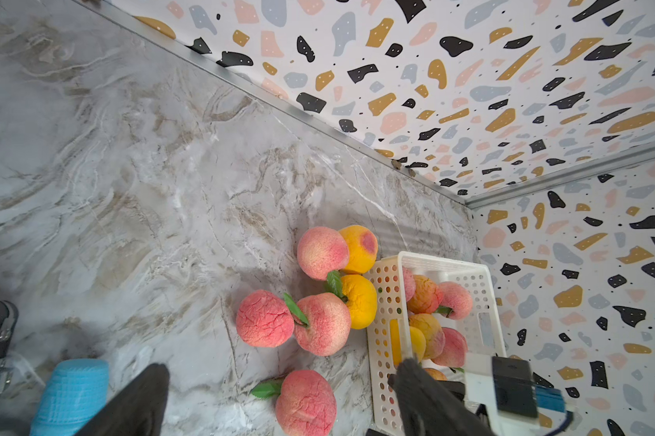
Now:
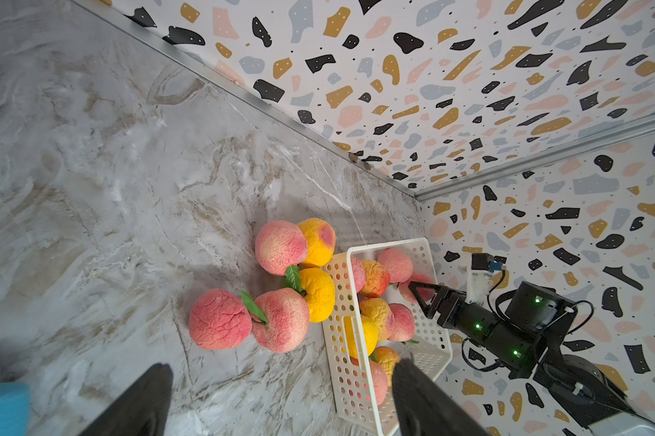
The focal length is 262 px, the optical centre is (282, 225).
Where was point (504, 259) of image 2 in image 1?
[576, 273]
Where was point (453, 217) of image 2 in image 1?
[511, 226]
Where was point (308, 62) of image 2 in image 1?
[350, 73]
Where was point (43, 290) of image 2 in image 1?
[119, 283]
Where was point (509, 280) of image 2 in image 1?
[582, 298]
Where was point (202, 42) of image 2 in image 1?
[250, 63]
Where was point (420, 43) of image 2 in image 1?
[469, 45]
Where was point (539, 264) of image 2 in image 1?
[622, 280]
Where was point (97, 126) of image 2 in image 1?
[163, 143]
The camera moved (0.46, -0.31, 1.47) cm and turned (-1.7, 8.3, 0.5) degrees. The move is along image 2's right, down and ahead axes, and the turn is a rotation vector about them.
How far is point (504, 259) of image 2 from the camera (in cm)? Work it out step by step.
Match in image 1: (576, 273)
Lens distortion: small
With the camera's turn undone = (576, 273) rotated by (1.7, -8.3, -0.5) degrees = (501, 257)
Shift in x = 501 - 504 = -3 px, too small to triangulate
Depth ≈ 72.1 cm
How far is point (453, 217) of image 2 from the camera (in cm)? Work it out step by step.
Match in image 1: (511, 226)
Lens distortion: small
With the camera's turn undone = (511, 226) rotated by (1.7, -8.3, -0.5) degrees = (451, 217)
Shift in x = 451 - 453 = -2 px, too small to triangulate
Depth ≈ 82.3 cm
